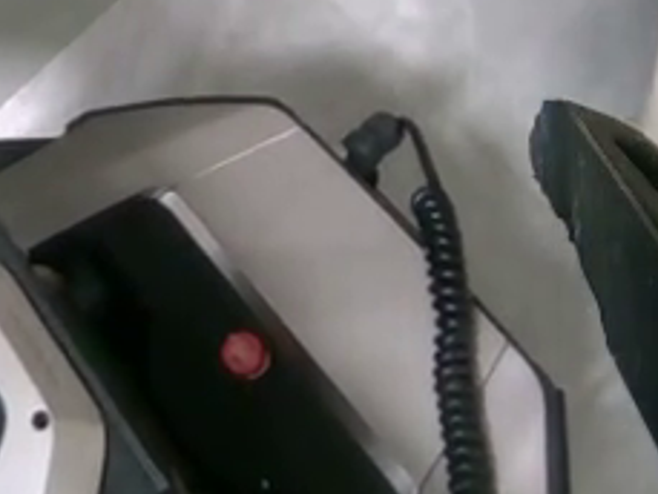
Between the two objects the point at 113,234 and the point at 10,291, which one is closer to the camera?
the point at 10,291

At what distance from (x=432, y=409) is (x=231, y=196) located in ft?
0.679

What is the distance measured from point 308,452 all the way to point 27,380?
0.801ft

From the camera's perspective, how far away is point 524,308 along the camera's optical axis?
78.9 cm

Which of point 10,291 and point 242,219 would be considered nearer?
point 10,291

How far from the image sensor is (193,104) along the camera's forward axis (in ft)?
2.430

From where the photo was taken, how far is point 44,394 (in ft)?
1.614

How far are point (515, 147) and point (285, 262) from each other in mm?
231

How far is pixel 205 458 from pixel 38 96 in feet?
1.530

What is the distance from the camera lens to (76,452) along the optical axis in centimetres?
48.7

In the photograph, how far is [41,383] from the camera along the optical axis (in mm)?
493

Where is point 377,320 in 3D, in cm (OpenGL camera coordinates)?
(3.0, -5.0, -69.6)

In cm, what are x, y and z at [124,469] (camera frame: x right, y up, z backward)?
(-10.7, -11.6, -49.2)

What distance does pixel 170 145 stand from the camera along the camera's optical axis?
73.1 cm

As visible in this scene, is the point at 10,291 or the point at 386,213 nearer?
the point at 10,291

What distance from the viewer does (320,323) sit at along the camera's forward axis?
2.290 feet

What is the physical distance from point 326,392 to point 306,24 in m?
0.365

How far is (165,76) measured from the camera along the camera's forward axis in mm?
911

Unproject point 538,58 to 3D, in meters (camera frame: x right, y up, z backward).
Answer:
(0.168, 0.158, -0.821)

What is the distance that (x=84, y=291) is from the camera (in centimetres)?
70.4

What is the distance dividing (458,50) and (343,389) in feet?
1.062
